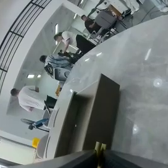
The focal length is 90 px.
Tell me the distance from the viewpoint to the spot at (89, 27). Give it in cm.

310.3

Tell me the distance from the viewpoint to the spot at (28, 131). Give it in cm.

299.0

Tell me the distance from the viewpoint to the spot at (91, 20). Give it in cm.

312.7

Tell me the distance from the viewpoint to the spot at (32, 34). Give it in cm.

345.9

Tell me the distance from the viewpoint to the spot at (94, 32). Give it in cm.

309.1

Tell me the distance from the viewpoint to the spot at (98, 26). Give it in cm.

303.2

